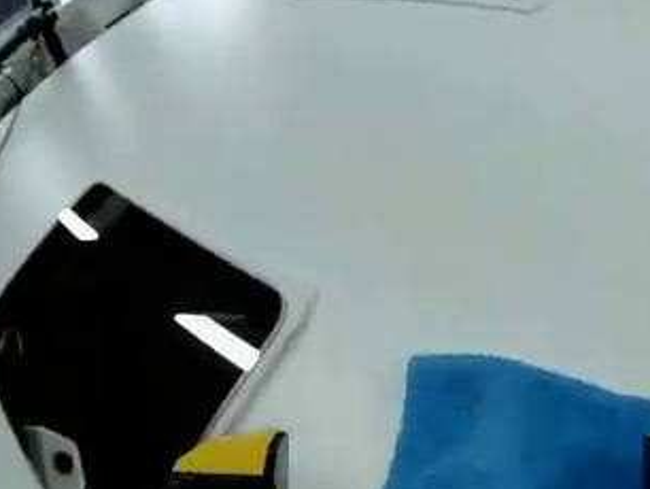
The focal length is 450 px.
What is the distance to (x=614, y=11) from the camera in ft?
1.02

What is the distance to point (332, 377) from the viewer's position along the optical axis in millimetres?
172

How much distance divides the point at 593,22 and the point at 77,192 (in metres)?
0.46

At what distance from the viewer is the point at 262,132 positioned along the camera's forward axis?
29.8 cm

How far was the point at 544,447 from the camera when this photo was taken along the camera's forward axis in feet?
0.38

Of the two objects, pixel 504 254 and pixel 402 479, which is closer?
pixel 402 479

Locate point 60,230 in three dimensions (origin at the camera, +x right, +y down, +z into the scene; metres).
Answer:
(-0.203, -0.009, 0.297)

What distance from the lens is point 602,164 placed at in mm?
199

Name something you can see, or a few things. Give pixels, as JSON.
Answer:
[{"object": "mirror", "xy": [117, 358]}]

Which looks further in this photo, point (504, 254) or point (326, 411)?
point (504, 254)

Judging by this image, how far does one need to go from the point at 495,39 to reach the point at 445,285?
0.23 metres

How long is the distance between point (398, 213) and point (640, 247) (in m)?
0.12

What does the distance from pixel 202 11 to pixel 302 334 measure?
21.79 inches

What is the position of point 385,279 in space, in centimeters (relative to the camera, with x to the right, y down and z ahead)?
(2.6, 1.5, 19.4)

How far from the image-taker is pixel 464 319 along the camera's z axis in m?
0.17

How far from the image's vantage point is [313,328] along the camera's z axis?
18.9 centimetres

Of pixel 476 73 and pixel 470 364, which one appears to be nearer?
pixel 470 364

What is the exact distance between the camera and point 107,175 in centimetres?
33.1
